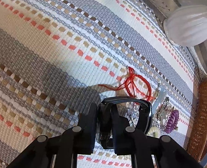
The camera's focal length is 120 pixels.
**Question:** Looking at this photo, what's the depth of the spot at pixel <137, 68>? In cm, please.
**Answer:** Around 17.8 centimetres.

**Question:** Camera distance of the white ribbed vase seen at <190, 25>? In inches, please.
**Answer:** Around 6.0 inches.

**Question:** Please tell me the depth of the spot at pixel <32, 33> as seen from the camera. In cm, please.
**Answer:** Around 11.4 centimetres.

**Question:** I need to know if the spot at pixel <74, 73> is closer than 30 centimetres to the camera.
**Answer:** Yes.

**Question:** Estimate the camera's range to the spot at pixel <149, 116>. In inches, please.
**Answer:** Around 4.6 inches.

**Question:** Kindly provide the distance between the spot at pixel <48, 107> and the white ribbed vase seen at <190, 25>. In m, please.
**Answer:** Around 0.267 metres.

